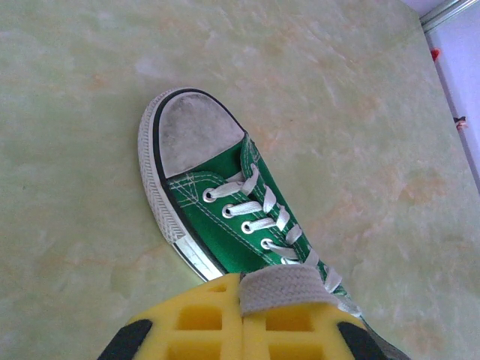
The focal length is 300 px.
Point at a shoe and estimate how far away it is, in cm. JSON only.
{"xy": [220, 209], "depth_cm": 19.4}
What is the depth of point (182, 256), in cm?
19.6
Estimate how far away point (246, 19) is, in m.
0.313
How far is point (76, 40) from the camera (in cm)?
20.3
